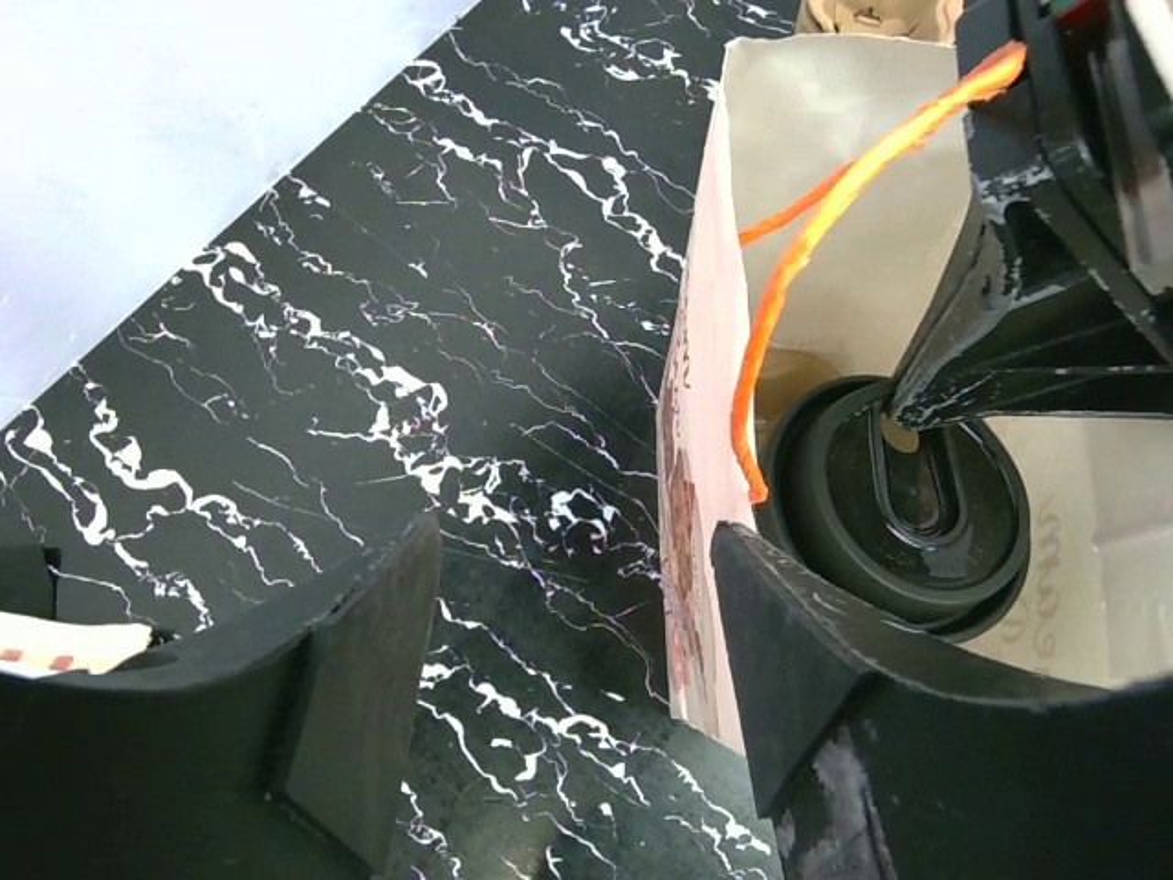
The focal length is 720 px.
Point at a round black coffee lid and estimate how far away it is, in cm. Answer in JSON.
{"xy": [913, 521], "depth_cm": 21.3}
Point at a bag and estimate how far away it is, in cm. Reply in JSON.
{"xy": [803, 101], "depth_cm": 23.8}
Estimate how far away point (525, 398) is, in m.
0.468
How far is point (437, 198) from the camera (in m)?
0.515
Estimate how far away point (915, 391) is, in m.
0.205
